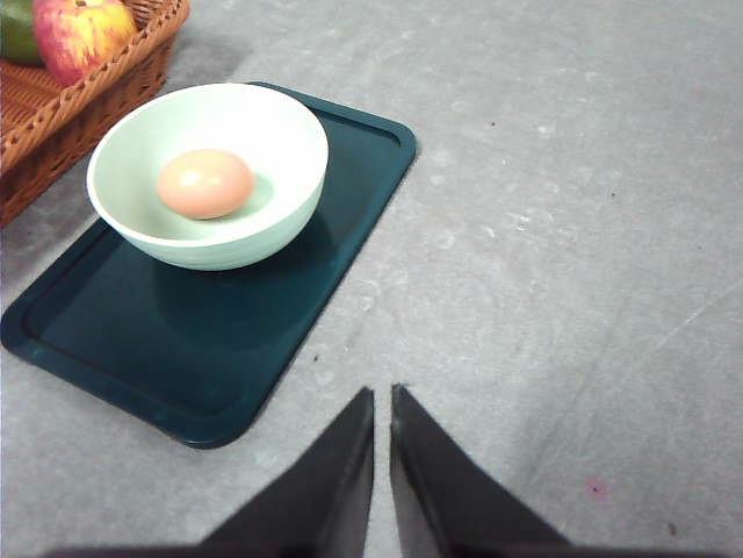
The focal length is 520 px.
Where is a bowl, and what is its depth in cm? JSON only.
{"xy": [257, 122], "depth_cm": 34.3}
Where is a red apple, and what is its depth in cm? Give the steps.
Location: (78, 34)
Edges: (36, 43), (125, 43)
Size in the image = 125 - 36 = 89 px
True size: about 6.2 cm
Depth = focal length * true size / size in the image = 520 * 6.2 / 89 = 36.2 cm
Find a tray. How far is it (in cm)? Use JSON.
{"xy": [187, 349], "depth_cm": 29.6}
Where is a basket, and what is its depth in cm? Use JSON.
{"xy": [55, 122], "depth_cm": 31.6}
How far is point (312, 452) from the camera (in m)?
0.092
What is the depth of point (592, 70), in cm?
45.4
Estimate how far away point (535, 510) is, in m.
0.253
